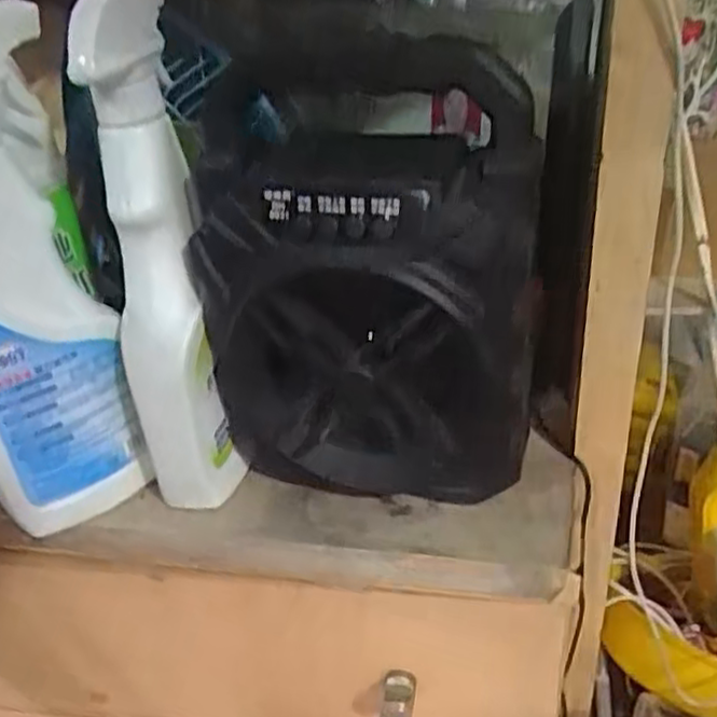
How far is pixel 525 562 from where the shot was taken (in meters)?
0.38

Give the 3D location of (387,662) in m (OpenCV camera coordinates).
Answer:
(0.017, 0.177, 0.441)

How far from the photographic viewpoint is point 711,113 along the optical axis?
689 mm

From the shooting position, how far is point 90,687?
51.0 centimetres

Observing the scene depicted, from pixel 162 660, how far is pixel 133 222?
28.6cm

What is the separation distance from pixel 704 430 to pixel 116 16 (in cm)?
56.0

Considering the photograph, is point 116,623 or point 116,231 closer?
point 116,231

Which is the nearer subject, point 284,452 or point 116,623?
point 284,452

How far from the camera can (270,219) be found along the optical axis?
0.34m

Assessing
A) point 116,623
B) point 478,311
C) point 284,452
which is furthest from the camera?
point 116,623

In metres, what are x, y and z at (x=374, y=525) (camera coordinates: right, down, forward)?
(0.009, 0.090, 0.409)

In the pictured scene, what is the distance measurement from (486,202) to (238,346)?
5.68 inches

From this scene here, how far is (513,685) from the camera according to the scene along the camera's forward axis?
43.3cm

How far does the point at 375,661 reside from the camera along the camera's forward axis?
44.2cm

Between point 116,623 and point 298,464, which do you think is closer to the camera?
point 298,464

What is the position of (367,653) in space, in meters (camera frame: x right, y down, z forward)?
(0.005, 0.172, 0.439)

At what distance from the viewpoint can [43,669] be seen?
0.51m

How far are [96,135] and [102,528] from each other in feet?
0.70

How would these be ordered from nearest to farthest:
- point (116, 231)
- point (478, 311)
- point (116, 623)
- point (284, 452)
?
point (478, 311)
point (116, 231)
point (284, 452)
point (116, 623)

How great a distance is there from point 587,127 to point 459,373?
240 millimetres

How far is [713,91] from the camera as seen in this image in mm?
669

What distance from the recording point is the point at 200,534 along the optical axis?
0.42m

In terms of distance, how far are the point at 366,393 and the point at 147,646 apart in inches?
9.33
